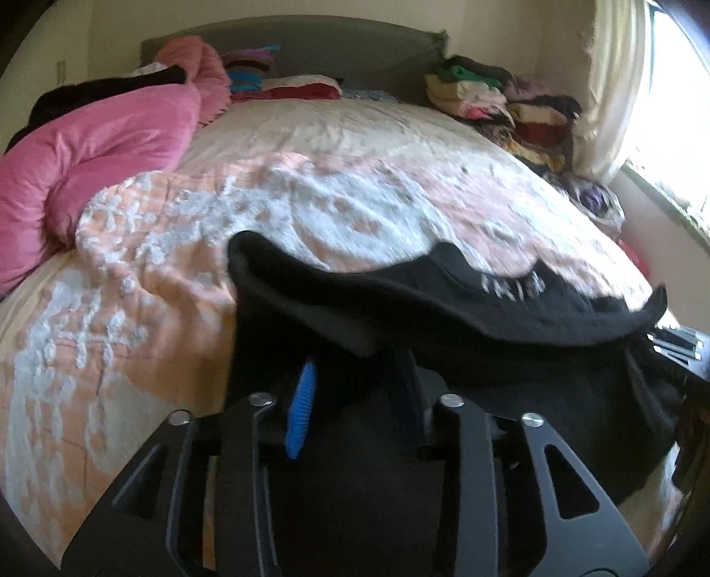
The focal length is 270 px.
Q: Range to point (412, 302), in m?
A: 0.131 m
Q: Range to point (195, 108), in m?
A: 0.442 m
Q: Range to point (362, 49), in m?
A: 1.230 m
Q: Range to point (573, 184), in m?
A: 1.076 m
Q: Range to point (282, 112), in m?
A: 0.825 m
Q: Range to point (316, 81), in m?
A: 1.186 m
